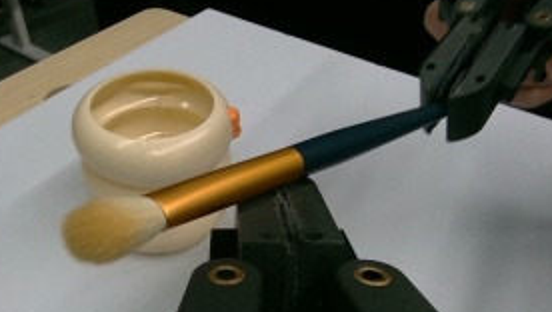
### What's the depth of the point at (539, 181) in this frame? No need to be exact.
0.42 meters

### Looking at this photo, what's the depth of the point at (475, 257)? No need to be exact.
0.34 meters

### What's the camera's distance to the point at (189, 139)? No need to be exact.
0.25 meters

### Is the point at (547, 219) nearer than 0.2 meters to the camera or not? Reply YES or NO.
NO

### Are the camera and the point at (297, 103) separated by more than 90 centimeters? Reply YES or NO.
NO

